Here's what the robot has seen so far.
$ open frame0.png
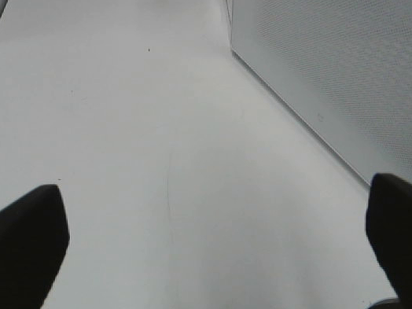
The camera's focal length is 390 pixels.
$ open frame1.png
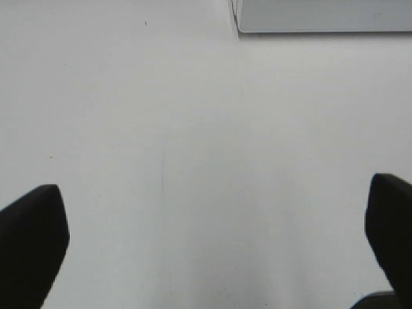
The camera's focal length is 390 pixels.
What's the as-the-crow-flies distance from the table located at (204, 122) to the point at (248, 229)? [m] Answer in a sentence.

From the table located at (204, 122) to the point at (248, 229) it is 0.133 m.

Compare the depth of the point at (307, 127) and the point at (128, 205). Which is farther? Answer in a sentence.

From the camera's viewpoint, the farther of the point at (307, 127) and the point at (128, 205) is the point at (307, 127).

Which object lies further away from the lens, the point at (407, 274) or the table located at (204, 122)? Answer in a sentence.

Looking at the point at (407, 274) and the table located at (204, 122), the one further back is the table located at (204, 122).

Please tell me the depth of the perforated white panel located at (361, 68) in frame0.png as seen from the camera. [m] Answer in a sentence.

The depth of the perforated white panel located at (361, 68) in frame0.png is 0.342 m.

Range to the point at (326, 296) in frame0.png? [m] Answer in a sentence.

The depth at the point at (326, 296) in frame0.png is 0.336 m.

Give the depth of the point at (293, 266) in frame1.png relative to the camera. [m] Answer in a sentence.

The camera sees the point at (293, 266) in frame1.png at a depth of 0.345 m.

